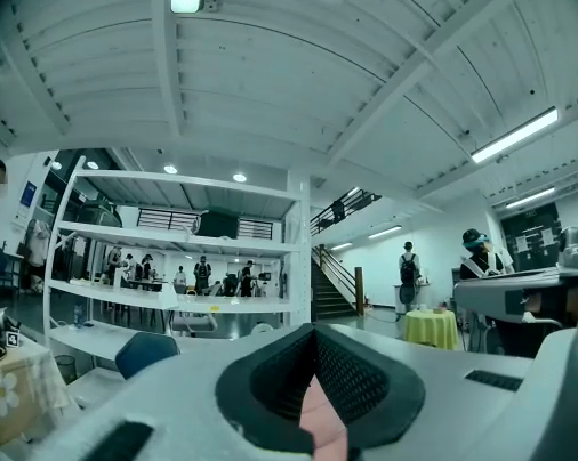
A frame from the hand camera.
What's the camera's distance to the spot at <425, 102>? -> I'd estimate 1.18 m.
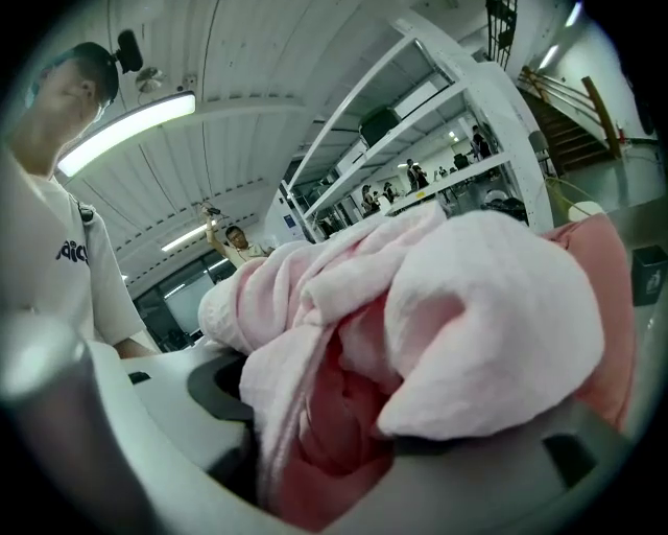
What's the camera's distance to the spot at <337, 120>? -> I'd estimate 0.98 m.
